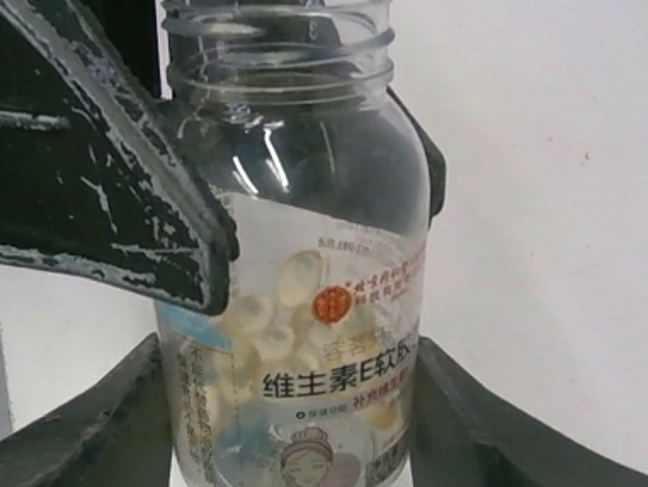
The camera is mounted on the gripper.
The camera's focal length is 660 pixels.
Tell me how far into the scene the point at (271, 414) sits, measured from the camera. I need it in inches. The depth is 4.4 inches.
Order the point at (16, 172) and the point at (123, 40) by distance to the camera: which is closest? That's the point at (16, 172).
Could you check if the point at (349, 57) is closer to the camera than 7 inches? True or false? True.
